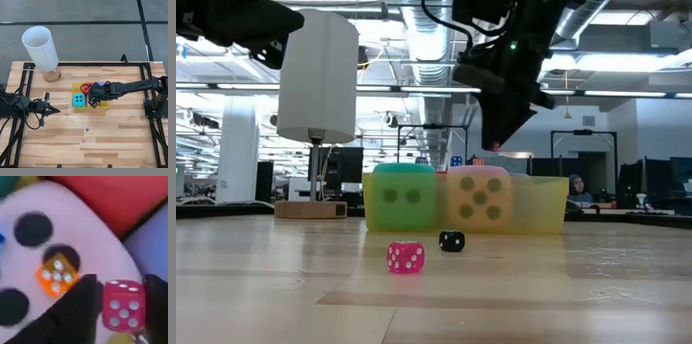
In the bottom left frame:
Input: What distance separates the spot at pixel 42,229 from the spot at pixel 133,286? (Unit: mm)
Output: Around 56 mm.
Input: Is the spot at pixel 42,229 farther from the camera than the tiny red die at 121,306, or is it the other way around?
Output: The spot at pixel 42,229.
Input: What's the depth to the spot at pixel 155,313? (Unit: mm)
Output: Around 90 mm.
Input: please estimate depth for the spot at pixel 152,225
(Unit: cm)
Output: Around 15.2 cm.
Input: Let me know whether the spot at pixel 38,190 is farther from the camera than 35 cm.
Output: No.
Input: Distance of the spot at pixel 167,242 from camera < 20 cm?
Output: Yes.
